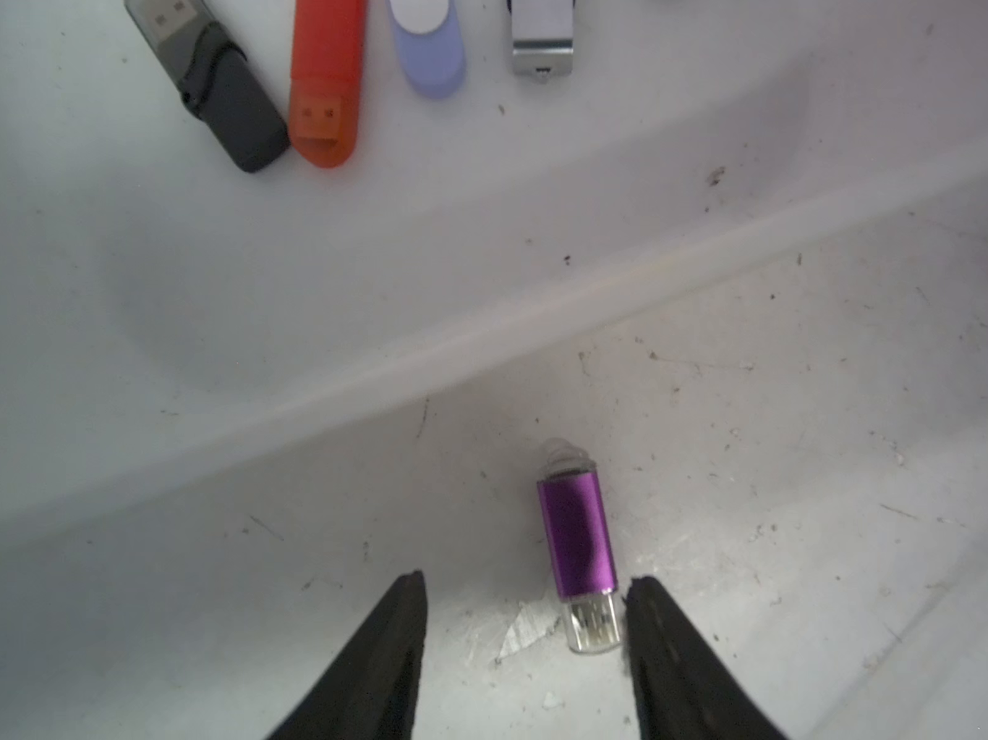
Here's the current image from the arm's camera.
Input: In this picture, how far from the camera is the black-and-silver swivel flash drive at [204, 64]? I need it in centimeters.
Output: 11.3 cm
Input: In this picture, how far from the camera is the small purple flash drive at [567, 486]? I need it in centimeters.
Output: 11.6 cm
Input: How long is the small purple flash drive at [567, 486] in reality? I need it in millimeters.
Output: 60 mm
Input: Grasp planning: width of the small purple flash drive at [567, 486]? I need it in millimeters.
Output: 17 mm
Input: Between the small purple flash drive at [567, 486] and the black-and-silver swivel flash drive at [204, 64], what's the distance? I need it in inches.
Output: 5.8 in
